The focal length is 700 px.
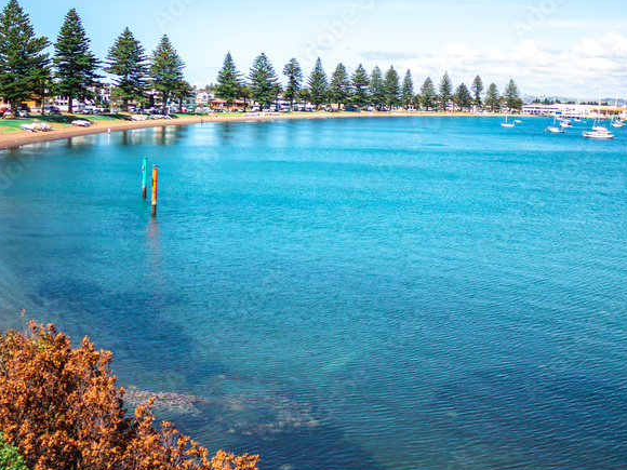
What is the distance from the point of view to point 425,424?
1690 centimetres

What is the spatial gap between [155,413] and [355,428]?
459 cm

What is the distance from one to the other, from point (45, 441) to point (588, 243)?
36.4 metres

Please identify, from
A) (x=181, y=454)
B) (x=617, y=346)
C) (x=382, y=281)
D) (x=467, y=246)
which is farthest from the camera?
(x=467, y=246)

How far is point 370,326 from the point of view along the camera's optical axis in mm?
23524

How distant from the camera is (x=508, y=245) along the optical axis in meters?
38.0

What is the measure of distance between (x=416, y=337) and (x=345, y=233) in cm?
1756

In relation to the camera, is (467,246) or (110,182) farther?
(110,182)

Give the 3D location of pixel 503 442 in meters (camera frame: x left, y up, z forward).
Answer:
(-4.24, -4.63, 16.27)

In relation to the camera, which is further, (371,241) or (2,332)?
(371,241)

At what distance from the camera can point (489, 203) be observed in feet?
179

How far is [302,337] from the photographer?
72.4ft

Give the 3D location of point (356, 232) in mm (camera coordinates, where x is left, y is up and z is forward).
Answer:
(-2432, 150, 40358)

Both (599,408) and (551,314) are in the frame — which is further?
(551,314)

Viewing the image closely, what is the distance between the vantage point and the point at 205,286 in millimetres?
27241

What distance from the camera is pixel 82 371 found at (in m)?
9.54

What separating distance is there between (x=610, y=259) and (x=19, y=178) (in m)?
44.3

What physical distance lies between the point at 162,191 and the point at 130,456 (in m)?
46.7

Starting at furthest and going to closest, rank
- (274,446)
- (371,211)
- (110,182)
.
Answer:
(110,182)
(371,211)
(274,446)

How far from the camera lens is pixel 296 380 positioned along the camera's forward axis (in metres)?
18.8

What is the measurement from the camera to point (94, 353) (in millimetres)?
9980

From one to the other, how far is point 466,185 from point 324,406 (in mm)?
52045

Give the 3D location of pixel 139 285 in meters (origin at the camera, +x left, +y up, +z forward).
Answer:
(6.73, -1.96, 26.92)
